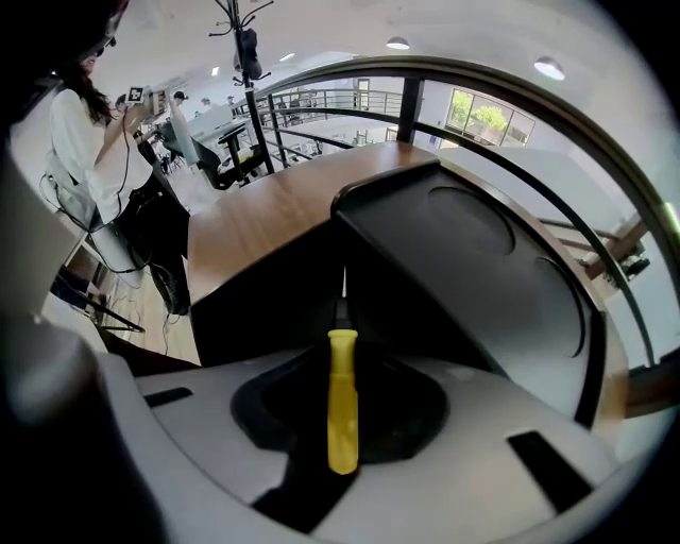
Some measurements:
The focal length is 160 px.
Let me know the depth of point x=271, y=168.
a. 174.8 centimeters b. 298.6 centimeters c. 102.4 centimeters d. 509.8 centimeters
c
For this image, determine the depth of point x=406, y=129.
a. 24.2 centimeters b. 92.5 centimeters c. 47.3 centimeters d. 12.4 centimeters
c
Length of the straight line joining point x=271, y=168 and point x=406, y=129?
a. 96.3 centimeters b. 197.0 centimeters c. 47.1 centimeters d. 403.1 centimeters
a
